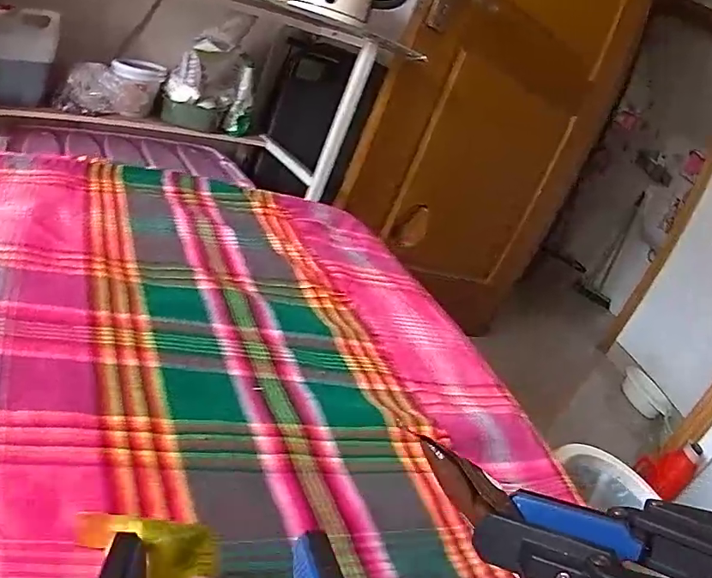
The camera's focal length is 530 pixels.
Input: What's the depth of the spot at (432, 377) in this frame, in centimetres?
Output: 33.1 centimetres
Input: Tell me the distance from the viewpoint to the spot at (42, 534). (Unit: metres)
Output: 0.131 metres
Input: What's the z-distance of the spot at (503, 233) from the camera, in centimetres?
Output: 155.9 centimetres
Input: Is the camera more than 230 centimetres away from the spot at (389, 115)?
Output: no
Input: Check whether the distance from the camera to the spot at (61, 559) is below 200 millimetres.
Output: yes
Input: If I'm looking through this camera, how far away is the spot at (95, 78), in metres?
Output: 0.965 metres
